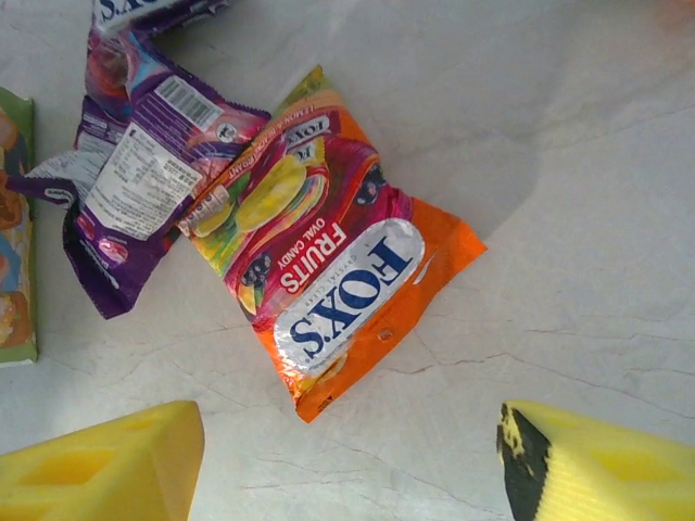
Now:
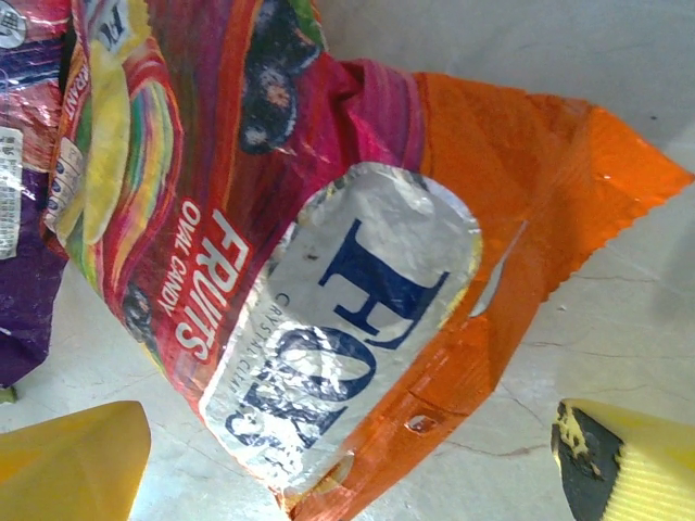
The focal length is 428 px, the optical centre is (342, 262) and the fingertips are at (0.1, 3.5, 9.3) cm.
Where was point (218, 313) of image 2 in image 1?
[316, 265]
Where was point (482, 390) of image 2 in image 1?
[412, 322]
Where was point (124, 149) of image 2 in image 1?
[293, 195]
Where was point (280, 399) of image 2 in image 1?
[332, 308]
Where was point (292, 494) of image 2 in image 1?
[309, 377]
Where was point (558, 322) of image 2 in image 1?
[443, 305]
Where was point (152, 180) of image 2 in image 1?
[302, 209]
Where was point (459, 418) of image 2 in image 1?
[400, 335]
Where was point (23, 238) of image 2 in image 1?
[158, 231]
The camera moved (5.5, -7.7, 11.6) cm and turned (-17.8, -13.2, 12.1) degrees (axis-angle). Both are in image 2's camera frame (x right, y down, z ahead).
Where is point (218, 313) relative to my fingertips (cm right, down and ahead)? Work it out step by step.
Match in image 1: (316, 265)
Lens distortion: small
Corrected for the turn = (316, 265) rotated by (17.8, 13.2, -12.1) degrees = (403, 122)
Disparity in y = 122 - 313 = -191 px
Pixels from centre = 122 - 262 = -140 px
Depth = (focal length * move down - pixels from centre * move ahead) / disparity = (428 * (-7.7) - (-140) * 11.6) / (-191) = (-3295.6 - (-1624)) / (-191) = -1671.6 / (-191) = 8.8 cm
Right of the camera = (x - centre x) * depth / focal length = (218 - 342) * 8.8 / 428 = -2.5 cm
Down from the camera = (y - centre y) * depth / focal length = (313 - 262) * 8.8 / 428 = 1.0 cm
Offset = (right, down, depth) - fingertips = (-2.5, 1.0, 8.8) - (0.1, 3.5, 9.3) = (-2.6, -2.5, -0.5) cm
Between the fingers? no
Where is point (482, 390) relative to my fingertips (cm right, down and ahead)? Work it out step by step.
Match in image 1: (412, 322)
Lens distortion: small
Corrected for the turn = (412, 322) rotated by (17.8, 13.2, -12.1) degrees = (518, 159)
Disparity in y = 159 - 390 = -231 px
Pixels from centre = 159 - 262 = -103 px
Depth = (focal length * move down - pixels from centre * move ahead) / disparity = (428 * (-7.7) - (-103) * 11.6) / (-231) = (-3295.6 - (-1194.8)) / (-231) = -2100.8 / (-231) = 9.1 cm
Right of the camera = (x - centre x) * depth / focal length = (482 - 342) * 9.1 / 428 = 3.0 cm
Down from the camera = (y - centre y) * depth / focal length = (390 - 262) * 9.1 / 428 = 2.7 cm
Offset = (right, down, depth) - fingertips = (3.0, 2.7, 9.1) - (0.1, 3.5, 9.3) = (2.9, -0.8, -0.2) cm
Between the fingers? maybe
